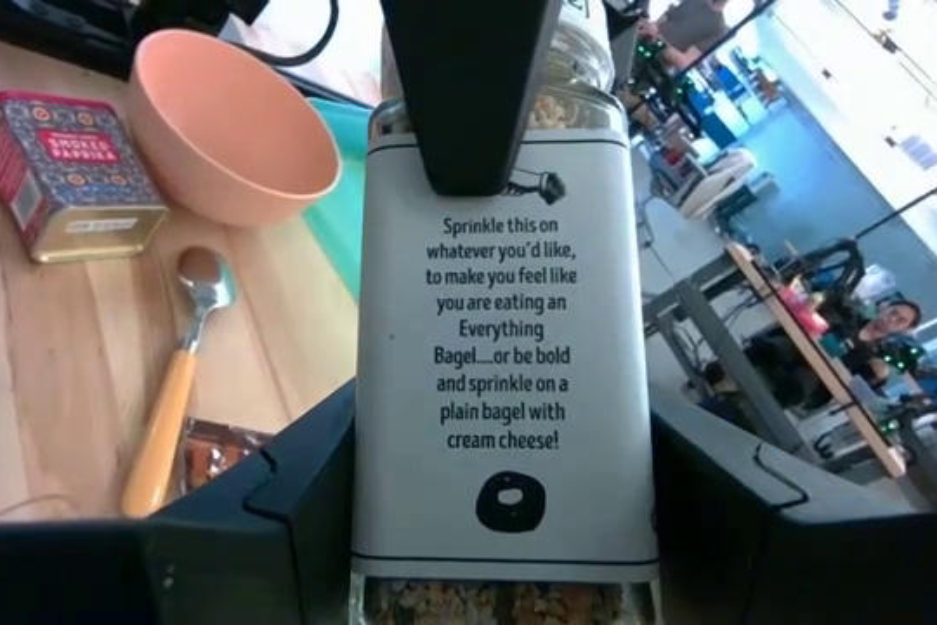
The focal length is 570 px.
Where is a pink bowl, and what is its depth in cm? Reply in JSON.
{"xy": [233, 138], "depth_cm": 44.6}
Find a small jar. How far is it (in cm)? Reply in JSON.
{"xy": [576, 105], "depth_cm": 8.8}
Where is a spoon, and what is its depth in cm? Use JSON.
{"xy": [202, 268], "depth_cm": 37.1}
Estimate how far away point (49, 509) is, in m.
0.245
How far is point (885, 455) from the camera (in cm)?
223.2
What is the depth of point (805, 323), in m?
2.647
